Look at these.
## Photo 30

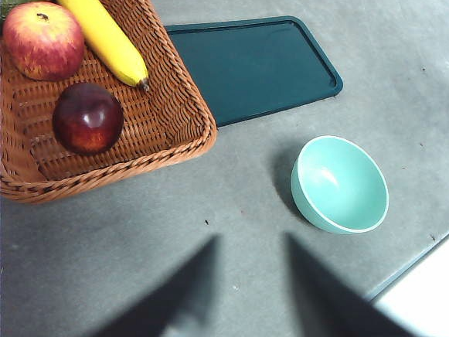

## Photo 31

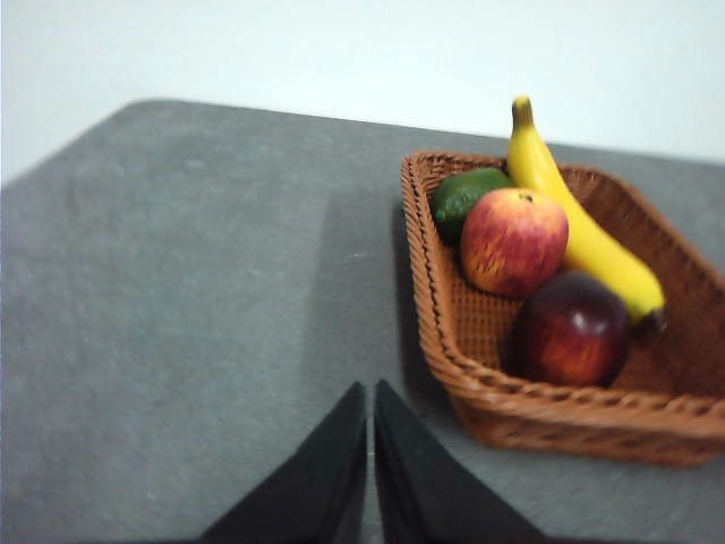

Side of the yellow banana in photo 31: right.
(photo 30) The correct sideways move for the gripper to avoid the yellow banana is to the right.
